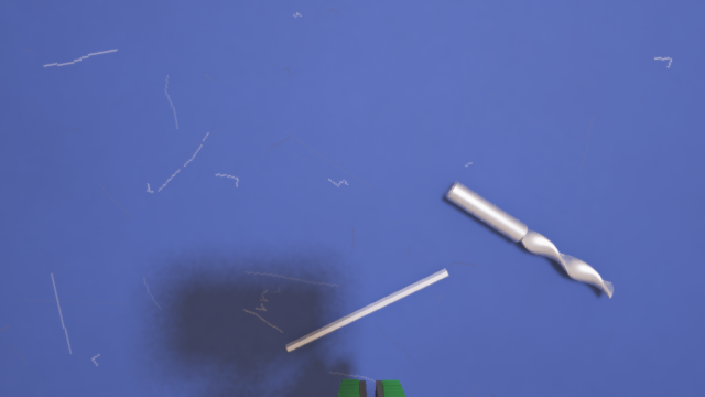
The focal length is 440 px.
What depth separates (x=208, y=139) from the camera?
0.666 ft

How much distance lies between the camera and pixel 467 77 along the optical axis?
0.645ft

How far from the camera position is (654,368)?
20.6cm

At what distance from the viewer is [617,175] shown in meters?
0.198

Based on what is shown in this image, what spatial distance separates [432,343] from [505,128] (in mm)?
105

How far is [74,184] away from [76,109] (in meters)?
0.035

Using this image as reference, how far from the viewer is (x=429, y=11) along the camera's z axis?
0.639 feet

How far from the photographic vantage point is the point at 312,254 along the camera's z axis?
0.677 feet

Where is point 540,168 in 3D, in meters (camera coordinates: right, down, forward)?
(0.085, -0.014, 0.199)

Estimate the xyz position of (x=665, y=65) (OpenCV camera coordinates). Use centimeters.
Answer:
(13.7, -5.8, 19.3)

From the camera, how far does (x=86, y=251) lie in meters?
0.210

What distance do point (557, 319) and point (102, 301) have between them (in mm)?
216

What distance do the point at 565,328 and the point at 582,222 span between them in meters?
0.050

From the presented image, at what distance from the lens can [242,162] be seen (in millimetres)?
204

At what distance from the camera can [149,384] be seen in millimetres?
215

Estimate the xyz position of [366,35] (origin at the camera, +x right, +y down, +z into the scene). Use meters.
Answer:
(0.006, -0.072, 0.197)

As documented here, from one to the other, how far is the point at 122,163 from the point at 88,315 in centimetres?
7.6

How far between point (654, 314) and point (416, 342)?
11.0cm
